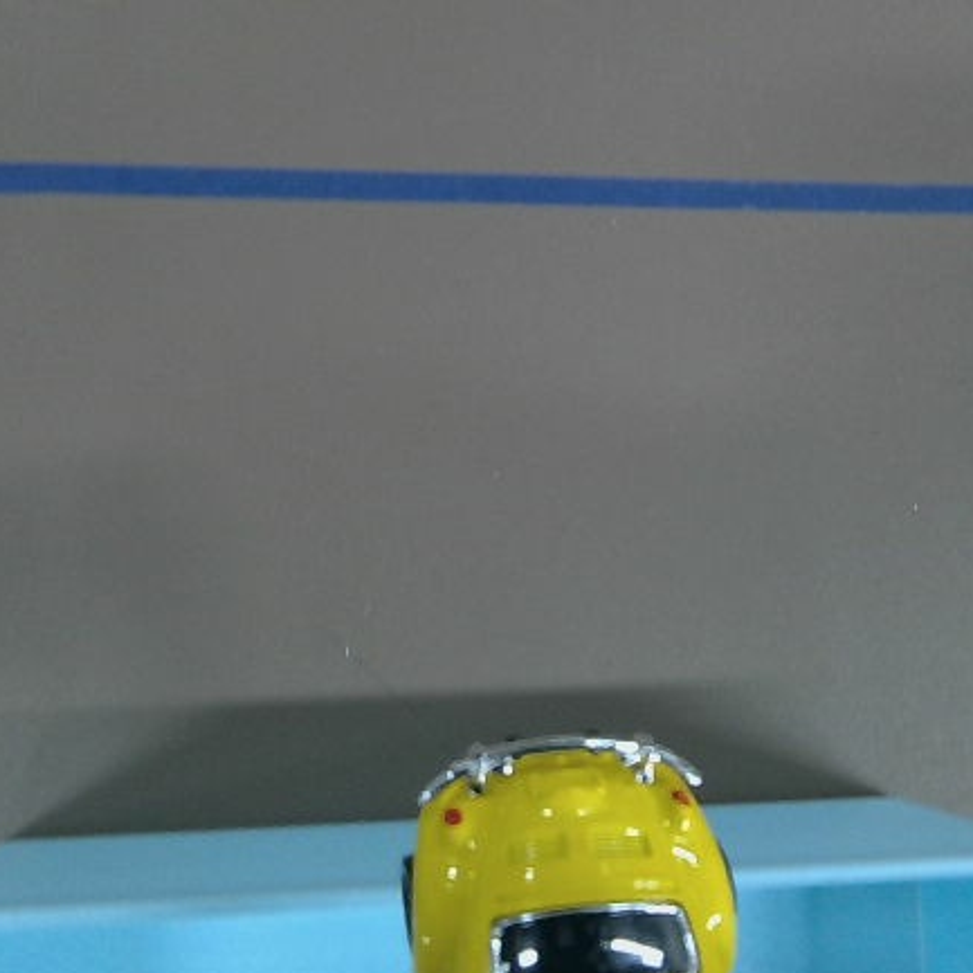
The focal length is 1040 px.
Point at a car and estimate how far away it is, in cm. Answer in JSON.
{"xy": [571, 908], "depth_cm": 14.2}
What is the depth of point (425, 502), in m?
0.34
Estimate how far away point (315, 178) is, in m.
0.34
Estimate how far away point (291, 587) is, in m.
0.34
